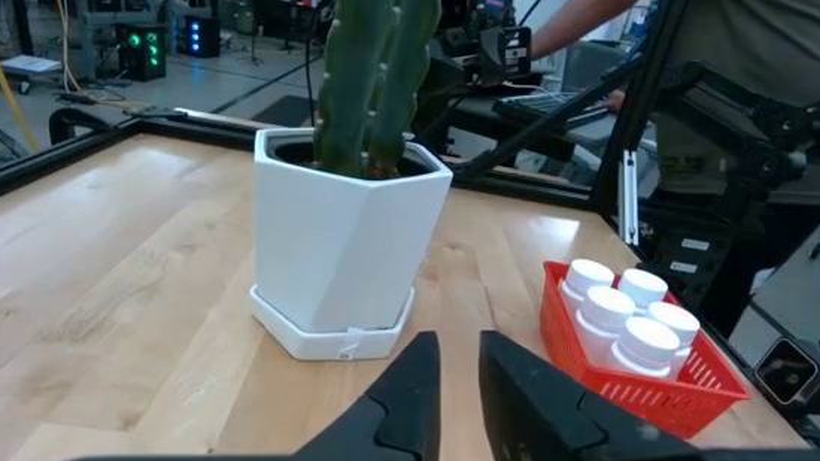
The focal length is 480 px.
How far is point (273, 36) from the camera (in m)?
4.520
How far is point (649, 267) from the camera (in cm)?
60.9
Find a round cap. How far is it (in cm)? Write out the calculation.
Location: (607, 308)
Opposite edges: (586, 298), (626, 318)
Apparent size = sqrt((626 - 586)**2 + (318 - 298)**2) = 45 px
Real size ~ 3.1 cm
Distance from the camera = focal length * real size / apparent size = 480 * 3.1 / 45 = 33.1 cm
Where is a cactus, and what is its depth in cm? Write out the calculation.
Location: (388, 17)
Opposite edges: (326, 67), (417, 88)
Apparent size = sqrt((417 - 326)**2 + (88 - 67)**2) = 93 px
Real size ~ 6.0 cm
Distance from the camera = focal length * real size / apparent size = 480 * 6.0 / 93 = 31.0 cm
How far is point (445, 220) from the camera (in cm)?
63.2
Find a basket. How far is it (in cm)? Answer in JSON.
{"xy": [680, 405], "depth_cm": 33.2}
